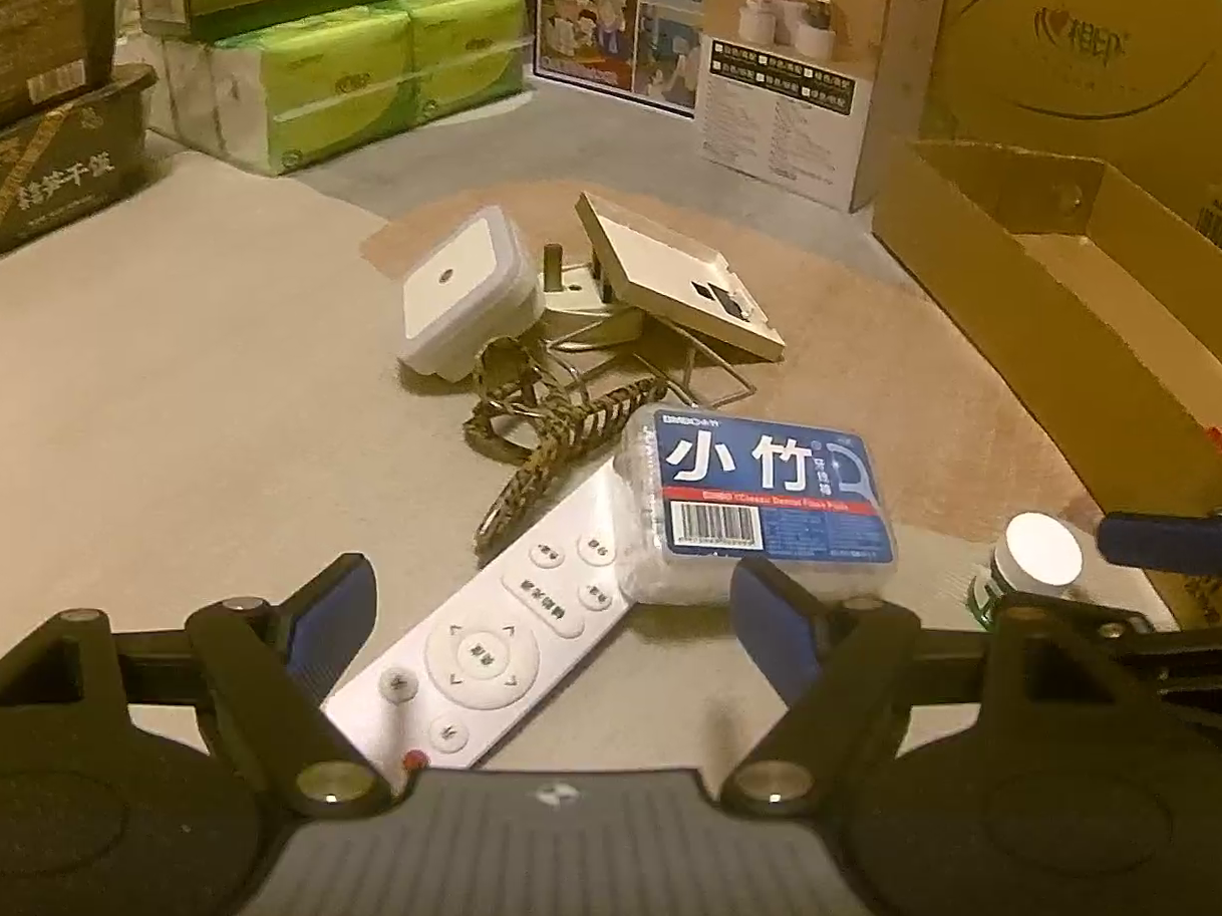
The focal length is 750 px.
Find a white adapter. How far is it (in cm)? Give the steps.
Position in the image: (462, 292)
Opposite edges: (400, 360), (530, 246)
Size in pixels = √((530 − 400)² + (360 − 246)²) = 173 px
Actual size ≈ 6.8 cm
Depth = focal length × actual size ÷ size in pixels = 750 × 6.8 ÷ 173 = 29.5 cm
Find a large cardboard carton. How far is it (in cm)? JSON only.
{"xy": [1099, 11], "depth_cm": 37.2}
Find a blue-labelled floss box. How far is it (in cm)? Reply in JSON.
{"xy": [762, 498], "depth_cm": 20.7}
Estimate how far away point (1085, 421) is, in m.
0.265
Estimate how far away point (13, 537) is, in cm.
22.5
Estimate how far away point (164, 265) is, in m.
0.384
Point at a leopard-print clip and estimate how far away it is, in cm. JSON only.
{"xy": [547, 432], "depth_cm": 25.8}
